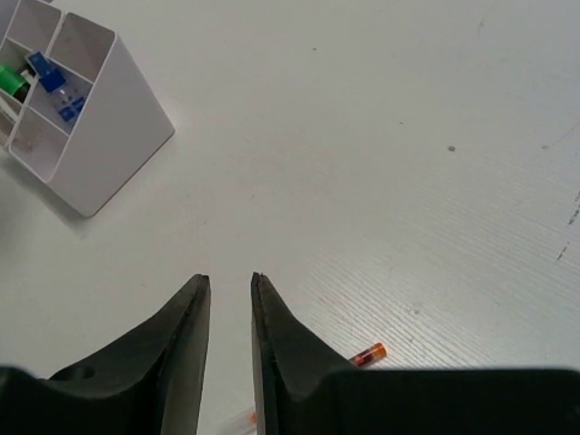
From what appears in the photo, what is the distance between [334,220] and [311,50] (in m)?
0.229

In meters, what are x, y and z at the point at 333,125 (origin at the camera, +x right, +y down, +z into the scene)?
(0.043, -0.092, 0.491)

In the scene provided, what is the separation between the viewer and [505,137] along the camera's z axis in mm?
438

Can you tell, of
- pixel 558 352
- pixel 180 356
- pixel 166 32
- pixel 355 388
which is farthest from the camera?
pixel 166 32

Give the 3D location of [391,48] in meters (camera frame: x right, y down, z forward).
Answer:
(0.107, -0.180, 0.528)

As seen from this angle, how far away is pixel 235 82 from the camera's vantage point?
1.845 ft

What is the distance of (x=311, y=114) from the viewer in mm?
507

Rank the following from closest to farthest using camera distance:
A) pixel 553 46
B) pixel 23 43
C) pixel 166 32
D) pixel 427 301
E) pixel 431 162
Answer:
pixel 427 301 → pixel 431 162 → pixel 553 46 → pixel 23 43 → pixel 166 32

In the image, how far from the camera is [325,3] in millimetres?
597

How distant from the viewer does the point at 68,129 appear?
513 mm

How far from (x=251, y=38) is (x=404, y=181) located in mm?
287

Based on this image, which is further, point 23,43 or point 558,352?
point 23,43

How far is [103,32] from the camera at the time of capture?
454mm

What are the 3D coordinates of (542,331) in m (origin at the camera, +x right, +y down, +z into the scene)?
(0.177, 0.080, 0.348)

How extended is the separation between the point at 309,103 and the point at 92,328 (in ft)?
1.030

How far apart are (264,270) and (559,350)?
227 mm

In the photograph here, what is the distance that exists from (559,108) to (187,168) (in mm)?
354

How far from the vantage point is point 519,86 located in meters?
0.463

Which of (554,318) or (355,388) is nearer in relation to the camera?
(355,388)

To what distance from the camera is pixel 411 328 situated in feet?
1.211

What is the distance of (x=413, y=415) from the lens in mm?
32

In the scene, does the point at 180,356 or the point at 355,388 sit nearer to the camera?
the point at 355,388

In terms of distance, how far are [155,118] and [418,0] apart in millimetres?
323
